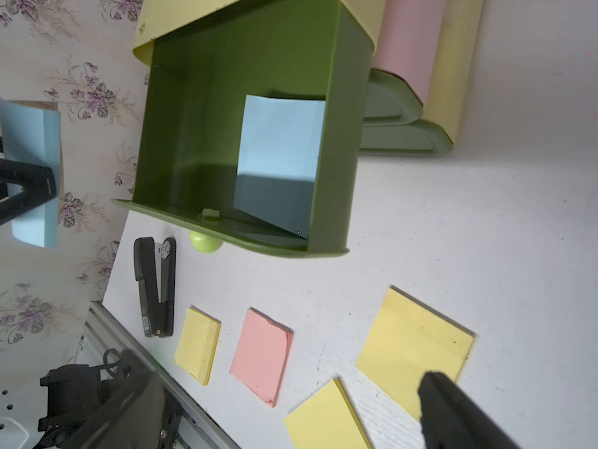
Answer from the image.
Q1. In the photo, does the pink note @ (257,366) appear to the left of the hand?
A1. yep

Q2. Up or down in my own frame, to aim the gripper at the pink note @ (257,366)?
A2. It's down in the gripper's frame.

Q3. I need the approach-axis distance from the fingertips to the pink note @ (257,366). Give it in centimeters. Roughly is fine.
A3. The pink note @ (257,366): 20 centimeters.

